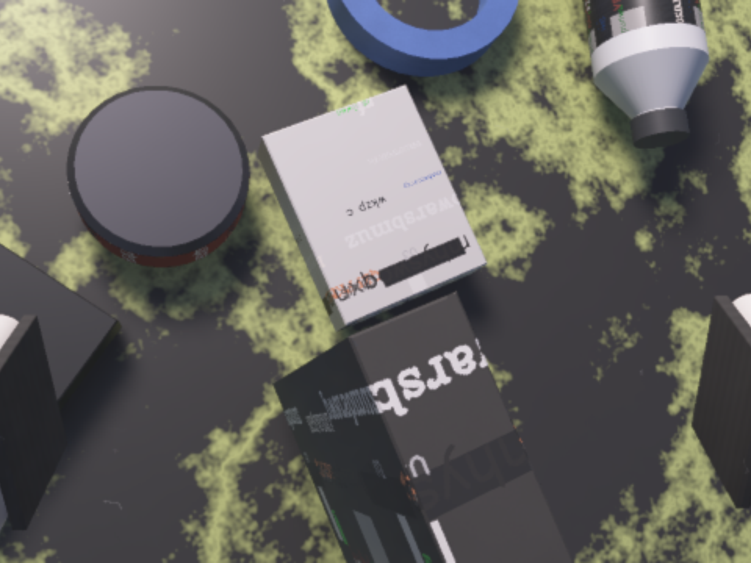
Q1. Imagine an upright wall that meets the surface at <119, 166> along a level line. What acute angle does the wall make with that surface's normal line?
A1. roughly 0°

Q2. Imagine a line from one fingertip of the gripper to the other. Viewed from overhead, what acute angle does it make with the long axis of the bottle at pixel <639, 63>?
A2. roughly 86°

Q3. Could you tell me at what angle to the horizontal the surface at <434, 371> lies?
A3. roughly 0°

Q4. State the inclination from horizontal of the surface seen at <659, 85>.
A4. roughly 41°

